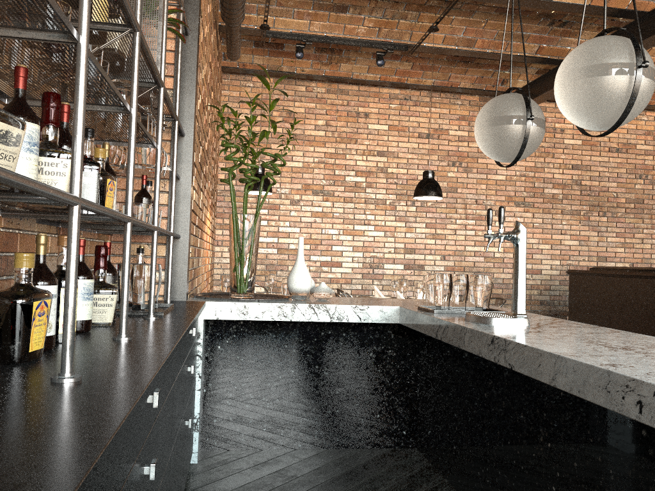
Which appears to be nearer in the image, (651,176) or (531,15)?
(531,15)

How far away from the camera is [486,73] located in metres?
7.28

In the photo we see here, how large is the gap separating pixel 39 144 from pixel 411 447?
117 inches

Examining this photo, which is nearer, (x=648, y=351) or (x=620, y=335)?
(x=648, y=351)

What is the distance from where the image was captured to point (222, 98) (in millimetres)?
7340

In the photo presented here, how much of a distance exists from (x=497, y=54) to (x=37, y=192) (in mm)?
6149

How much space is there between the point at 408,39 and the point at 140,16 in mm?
4776

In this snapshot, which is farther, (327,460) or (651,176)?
(651,176)

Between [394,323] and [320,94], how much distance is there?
4.89 meters

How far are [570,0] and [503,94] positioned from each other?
2.89 meters

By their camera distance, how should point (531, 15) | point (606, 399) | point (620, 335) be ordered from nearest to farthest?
point (606, 399)
point (620, 335)
point (531, 15)

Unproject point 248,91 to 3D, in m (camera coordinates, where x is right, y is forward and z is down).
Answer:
(-1.03, 7.40, -2.02)

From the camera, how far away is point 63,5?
120 centimetres

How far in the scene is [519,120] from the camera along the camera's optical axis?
2653 mm

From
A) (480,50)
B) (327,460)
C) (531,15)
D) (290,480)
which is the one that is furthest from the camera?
(480,50)

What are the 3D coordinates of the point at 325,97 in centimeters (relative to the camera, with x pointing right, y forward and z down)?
(-3, 755, -197)

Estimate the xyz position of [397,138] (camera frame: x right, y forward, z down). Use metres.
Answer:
(0.95, 7.70, -1.45)

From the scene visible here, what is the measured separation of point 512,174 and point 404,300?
472 centimetres

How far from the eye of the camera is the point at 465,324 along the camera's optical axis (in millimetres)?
2467

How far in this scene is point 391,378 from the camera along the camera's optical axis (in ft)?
11.6

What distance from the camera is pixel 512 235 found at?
8.34 feet

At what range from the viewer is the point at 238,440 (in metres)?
3.38

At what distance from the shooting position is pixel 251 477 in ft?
9.75
